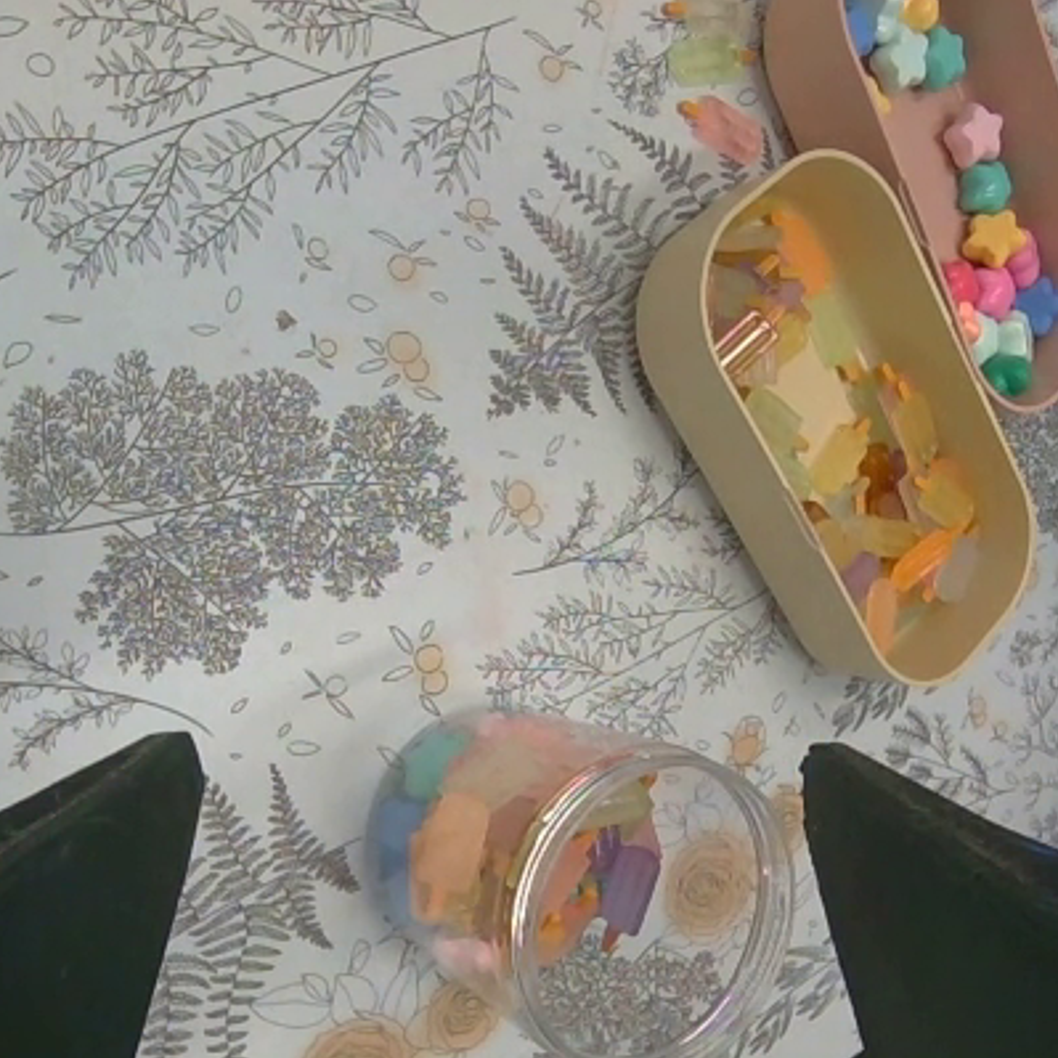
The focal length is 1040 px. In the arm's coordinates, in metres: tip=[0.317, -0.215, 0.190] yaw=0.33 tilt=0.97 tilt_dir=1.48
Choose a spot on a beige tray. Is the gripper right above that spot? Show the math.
Beige tray: pixel (884, 271)
Where the gripper would land: (201, 688)
Error right in the image ≈ 0.231 m
Error up in the image ≈ 0.143 m
Image right, in the arm's axes = (cos(yaw), sin(yaw)) = (cos(0.33), sin(0.33)) = (0.946, 0.324)
Image up, in the arm's axes = (-sin(yaw), cos(yaw)) = (-0.324, 0.946)
Move = error right × image right + error up × image up = 0.231 × (0.946, 0.324) + 0.143 × (-0.324, 0.946) = (0.172, 0.210) m
Target = tip + move = (0.317, -0.215) + (0.172, 0.210) = (0.489, -0.005) m
Length of the move = √(0.172² + 0.210²) = 0.271 m
Lined up (within 0.02 m)? 0.271 ≥ 0.02, so no
